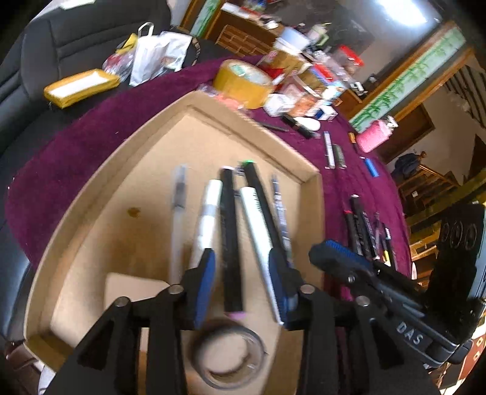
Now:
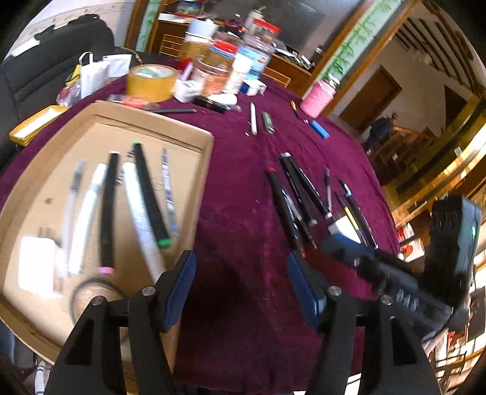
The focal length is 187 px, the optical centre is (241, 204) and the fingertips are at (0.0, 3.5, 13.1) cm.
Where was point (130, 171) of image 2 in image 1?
[250, 197]
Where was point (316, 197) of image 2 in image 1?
[371, 241]
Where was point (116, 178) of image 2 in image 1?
[234, 202]
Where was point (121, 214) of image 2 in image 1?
[243, 249]
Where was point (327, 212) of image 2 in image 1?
[376, 255]
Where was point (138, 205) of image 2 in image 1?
[264, 241]
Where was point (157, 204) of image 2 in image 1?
[280, 242]
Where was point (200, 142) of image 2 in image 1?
[304, 174]
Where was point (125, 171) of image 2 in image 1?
[243, 196]
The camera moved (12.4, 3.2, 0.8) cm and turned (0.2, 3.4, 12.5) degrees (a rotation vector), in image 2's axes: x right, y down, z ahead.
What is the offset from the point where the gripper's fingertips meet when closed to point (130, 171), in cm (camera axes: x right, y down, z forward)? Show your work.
Match in image 1: (250, 197)
Lens distortion: too large to triangulate
Depth by eye ≈ 18.4 cm
Right of the camera ≈ -12.7 cm
Down from the camera ≈ -3.7 cm
From the fingertips = (right, down, depth) − fingertips = (-12.7, -3.7, 18.4) − (0.0, 3.5, 13.1) = (-12.7, -7.2, 5.3) cm
If I closed now, would that point be between the fingertips? no
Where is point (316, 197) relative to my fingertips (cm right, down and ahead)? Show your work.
Match in image 1: (371, 241)
Lens distortion: too large to triangulate
Depth by eye ≈ 31.8 cm
Right of the camera ≈ 13.5 cm
Down from the camera ≈ -1.1 cm
From the fingertips = (right, down, depth) − fingertips = (13.5, -1.1, 31.8) − (0.0, 3.5, 13.1) = (13.5, -4.6, 18.7) cm
If I closed now, would that point be between the fingertips? no
